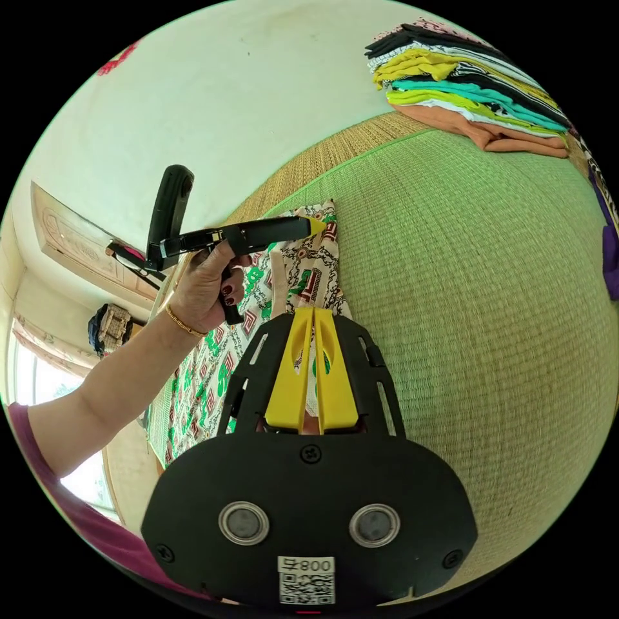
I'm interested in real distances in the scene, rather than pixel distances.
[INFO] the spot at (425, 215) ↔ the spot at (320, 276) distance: 15 centimetres.
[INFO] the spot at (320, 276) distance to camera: 22 centimetres.
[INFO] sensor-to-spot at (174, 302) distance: 19 centimetres.
